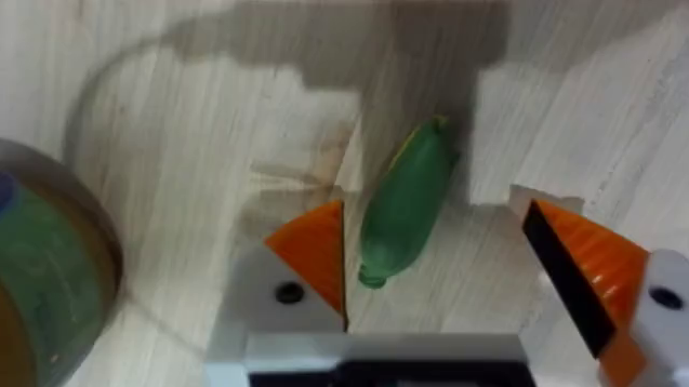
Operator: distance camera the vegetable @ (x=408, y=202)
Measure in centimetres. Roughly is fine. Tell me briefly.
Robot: Somewhere near 18 cm.
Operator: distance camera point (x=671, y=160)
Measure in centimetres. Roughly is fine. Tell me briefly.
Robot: Somewhere near 21 cm.
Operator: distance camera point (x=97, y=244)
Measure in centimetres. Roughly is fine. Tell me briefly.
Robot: Somewhere near 21 cm.
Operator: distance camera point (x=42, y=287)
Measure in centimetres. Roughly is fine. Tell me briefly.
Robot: Somewhere near 16 cm.
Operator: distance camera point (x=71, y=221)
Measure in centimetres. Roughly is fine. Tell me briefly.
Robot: Somewhere near 20 cm.
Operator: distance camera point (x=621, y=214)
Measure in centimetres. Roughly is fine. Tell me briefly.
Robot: Somewhere near 22 cm.
